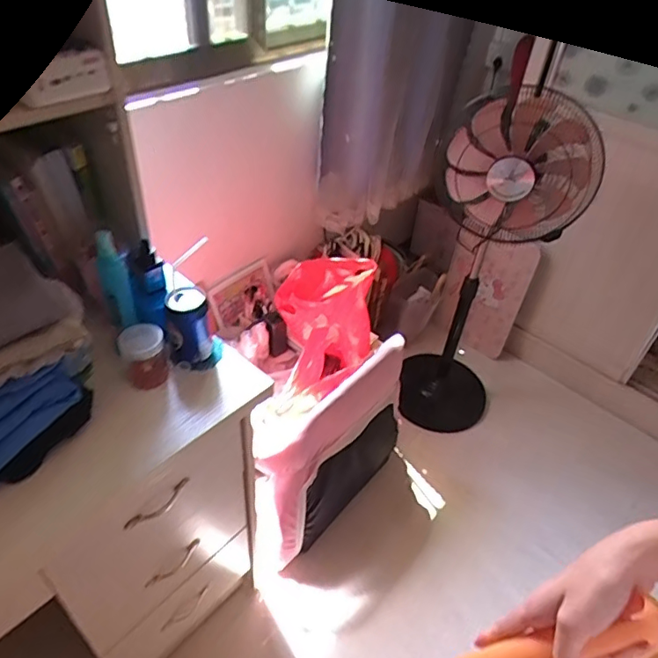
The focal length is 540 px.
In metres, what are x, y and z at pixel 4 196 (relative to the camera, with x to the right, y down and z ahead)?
(-0.477, -0.195, 0.794)

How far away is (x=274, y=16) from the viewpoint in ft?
5.293

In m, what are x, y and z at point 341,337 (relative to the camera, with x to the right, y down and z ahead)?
(0.031, 0.021, 1.328)

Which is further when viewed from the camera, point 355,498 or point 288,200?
point 288,200

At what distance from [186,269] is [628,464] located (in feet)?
4.956

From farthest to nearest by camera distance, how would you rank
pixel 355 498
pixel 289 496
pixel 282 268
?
pixel 282 268 > pixel 355 498 > pixel 289 496

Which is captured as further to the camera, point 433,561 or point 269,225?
point 269,225

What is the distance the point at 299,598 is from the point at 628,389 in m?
1.198

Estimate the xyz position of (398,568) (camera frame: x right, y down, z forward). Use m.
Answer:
(0.181, 0.629, 1.416)

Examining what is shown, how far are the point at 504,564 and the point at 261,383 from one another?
102.6 centimetres

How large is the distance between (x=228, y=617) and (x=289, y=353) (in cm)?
71.5

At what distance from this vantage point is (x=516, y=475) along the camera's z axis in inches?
65.65

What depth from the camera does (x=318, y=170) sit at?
1.682m

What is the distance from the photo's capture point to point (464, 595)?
1394mm

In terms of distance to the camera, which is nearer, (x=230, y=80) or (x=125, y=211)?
(x=125, y=211)

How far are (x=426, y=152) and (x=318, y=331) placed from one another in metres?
0.835

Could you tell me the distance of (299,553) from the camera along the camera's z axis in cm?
133.0

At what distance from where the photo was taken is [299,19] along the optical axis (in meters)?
1.548

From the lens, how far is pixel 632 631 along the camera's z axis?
14.21 inches

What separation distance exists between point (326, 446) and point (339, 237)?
31.39 inches

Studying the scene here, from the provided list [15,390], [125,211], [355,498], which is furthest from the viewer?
[355,498]

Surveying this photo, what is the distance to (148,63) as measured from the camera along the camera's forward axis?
1242mm

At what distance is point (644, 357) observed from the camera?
67.43 inches
